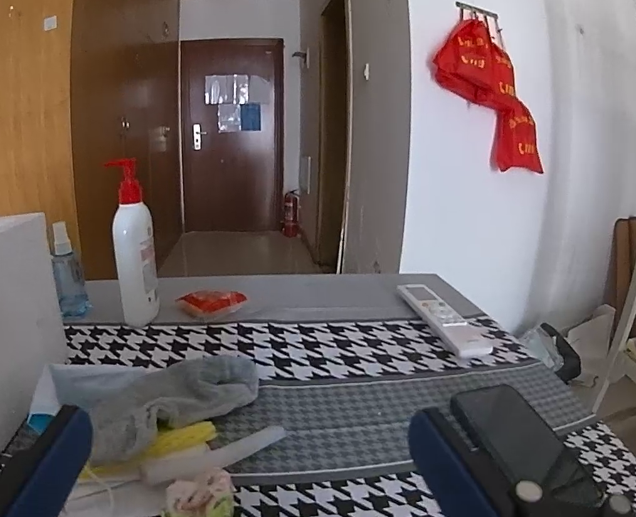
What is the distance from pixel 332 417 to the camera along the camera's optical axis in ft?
0.987

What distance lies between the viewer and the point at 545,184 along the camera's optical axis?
1494 mm

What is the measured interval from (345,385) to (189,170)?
373.3cm

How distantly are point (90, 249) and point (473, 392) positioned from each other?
1.583 metres

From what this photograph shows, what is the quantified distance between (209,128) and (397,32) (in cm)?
270.5

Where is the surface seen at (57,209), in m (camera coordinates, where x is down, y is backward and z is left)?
(-0.224, -1.264, 1.016)

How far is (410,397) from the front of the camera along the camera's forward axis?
0.333m

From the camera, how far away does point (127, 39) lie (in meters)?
1.751

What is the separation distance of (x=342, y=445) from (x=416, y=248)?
1.272 meters

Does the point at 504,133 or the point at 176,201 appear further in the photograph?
the point at 176,201

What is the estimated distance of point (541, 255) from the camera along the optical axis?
1.596m

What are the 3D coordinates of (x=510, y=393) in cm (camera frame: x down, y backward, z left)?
(12.0, -32.0, -19.0)

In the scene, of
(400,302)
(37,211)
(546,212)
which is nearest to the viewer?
(400,302)

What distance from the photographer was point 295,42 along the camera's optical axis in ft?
11.511

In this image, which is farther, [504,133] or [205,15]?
[205,15]

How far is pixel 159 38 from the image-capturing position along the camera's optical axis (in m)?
2.494

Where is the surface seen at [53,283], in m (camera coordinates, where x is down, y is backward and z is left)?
(0.019, -0.310, 0.255)

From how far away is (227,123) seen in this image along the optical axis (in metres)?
3.634

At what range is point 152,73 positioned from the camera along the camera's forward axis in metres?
2.378

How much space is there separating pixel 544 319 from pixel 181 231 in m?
3.283

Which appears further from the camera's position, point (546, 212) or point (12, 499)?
point (546, 212)

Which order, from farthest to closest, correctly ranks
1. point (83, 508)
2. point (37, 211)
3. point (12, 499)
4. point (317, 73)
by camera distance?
point (317, 73) > point (37, 211) > point (83, 508) > point (12, 499)

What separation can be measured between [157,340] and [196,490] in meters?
0.236
